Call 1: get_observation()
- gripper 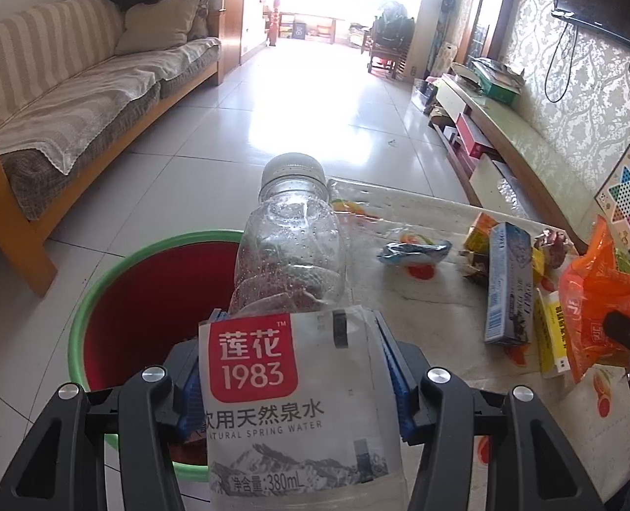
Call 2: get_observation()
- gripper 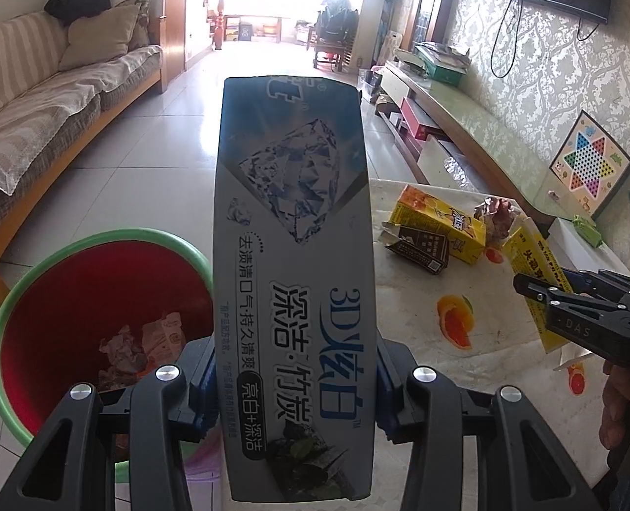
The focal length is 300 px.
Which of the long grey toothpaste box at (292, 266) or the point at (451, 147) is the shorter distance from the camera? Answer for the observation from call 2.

long grey toothpaste box at (292, 266)

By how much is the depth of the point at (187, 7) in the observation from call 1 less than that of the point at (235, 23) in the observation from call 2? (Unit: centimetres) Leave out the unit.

217.9

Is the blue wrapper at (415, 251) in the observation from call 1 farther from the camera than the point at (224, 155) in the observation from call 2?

yes

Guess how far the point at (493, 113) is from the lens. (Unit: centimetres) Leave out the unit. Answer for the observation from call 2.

122.1

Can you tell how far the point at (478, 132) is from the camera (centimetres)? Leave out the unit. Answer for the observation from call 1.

118.6

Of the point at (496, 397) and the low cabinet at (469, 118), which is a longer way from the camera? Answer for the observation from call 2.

low cabinet at (469, 118)

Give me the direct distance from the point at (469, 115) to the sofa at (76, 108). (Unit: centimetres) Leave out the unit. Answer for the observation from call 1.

171.3

